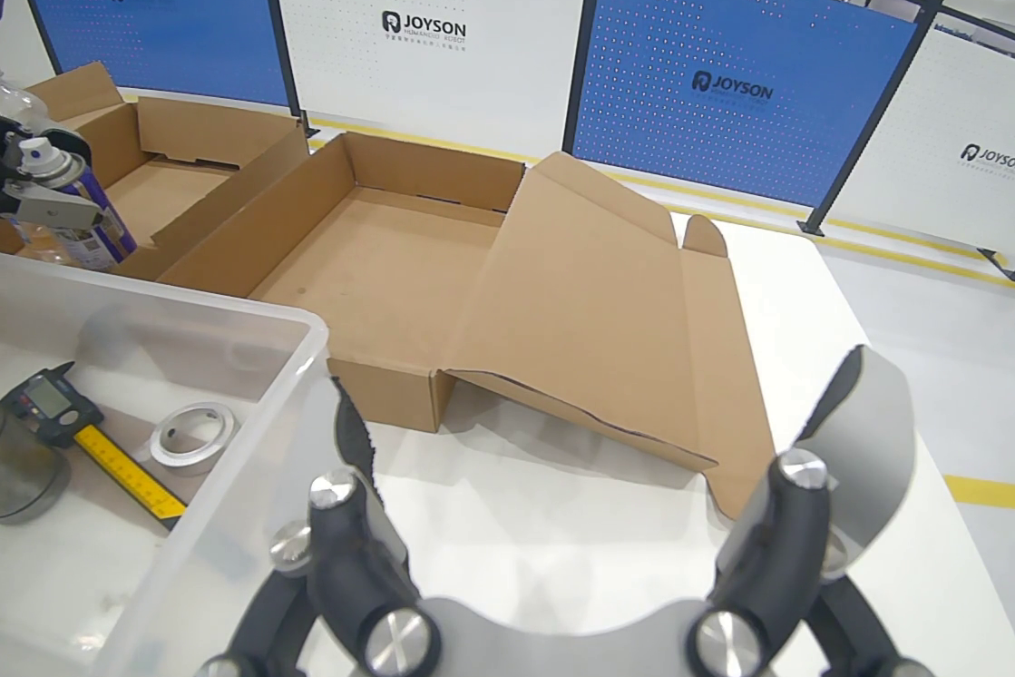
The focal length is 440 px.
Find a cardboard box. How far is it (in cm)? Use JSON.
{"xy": [570, 306], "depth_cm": 36.0}
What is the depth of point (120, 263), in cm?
29.3
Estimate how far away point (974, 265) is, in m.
2.424
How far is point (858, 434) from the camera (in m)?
0.083
